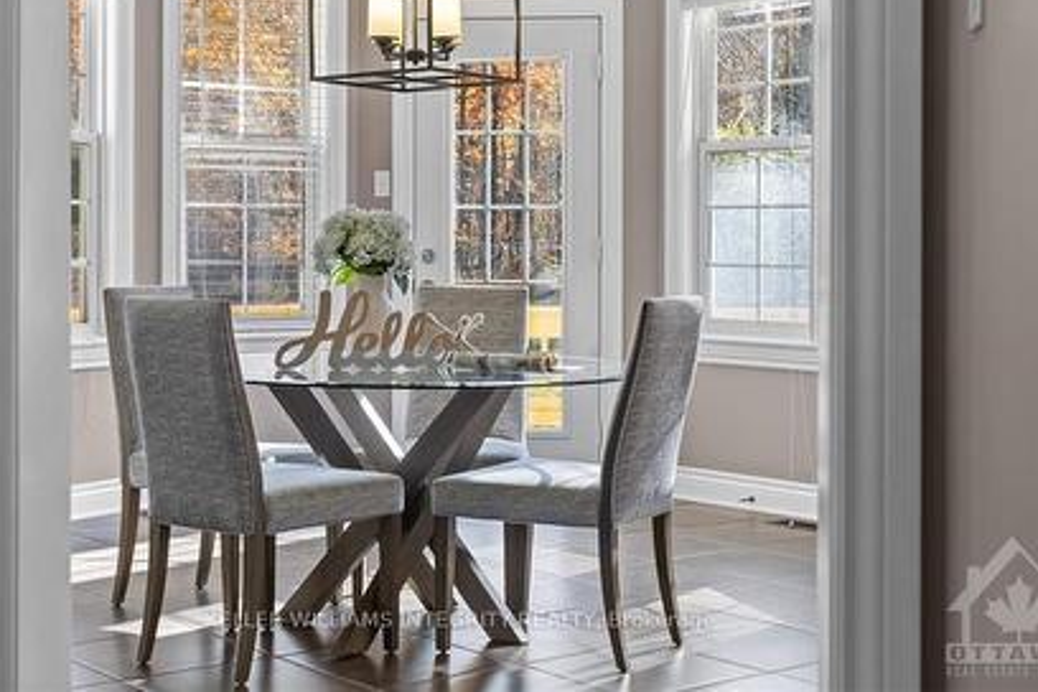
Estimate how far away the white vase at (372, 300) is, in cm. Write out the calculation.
Edges: (370, 275), (370, 333)
Physical span ≈ 17.8 cm
Span in the image = 333 − 275 = 58 px
Focal length ≈ 1540 px
Distance from the camera = focal length × physical span / span in the image = 1540 × 17.8 / 58 = 472.6 cm
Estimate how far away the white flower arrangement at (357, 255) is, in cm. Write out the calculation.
Edges: (313, 251), (413, 251)
Physical span ≈ 30.7 cm
Span in the image = 413 − 313 = 100 px
Distance from the camera = focal length × physical span / span in the image = 1540 × 30.7 / 100 = 472.8 cm
